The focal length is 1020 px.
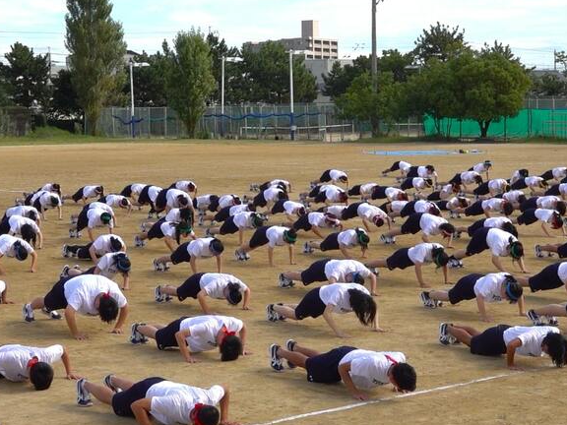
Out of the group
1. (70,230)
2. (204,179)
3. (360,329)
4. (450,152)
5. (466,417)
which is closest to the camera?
(466,417)

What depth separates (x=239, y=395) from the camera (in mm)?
10948

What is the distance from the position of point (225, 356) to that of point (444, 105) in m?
64.9

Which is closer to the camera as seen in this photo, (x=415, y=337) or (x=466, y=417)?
(x=466, y=417)

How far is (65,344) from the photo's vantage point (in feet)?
44.4

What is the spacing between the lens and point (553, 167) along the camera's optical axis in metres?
42.9

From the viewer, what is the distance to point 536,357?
481 inches

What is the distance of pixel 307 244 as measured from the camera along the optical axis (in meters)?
21.4

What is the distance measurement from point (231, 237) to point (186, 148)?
46725mm

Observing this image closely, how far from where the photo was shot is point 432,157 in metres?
53.1

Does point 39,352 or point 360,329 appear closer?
point 39,352

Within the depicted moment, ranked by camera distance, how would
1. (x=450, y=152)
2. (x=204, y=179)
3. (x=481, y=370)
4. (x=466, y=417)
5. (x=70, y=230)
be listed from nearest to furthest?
(x=466, y=417), (x=481, y=370), (x=70, y=230), (x=204, y=179), (x=450, y=152)

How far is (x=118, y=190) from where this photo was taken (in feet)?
118

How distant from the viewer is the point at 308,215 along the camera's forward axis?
2165 cm

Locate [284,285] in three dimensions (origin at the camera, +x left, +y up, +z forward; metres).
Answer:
(-0.03, -1.26, 17.53)

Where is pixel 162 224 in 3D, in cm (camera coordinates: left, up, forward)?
(242, -25, 2066)

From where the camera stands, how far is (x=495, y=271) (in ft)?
62.3

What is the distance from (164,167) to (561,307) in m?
35.0

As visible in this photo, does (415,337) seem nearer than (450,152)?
Yes

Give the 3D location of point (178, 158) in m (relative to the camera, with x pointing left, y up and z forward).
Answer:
(5.63, 2.88, 55.19)

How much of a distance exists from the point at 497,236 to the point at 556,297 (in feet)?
5.63

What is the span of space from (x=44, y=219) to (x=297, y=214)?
7.29m

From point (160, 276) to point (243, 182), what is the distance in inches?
786
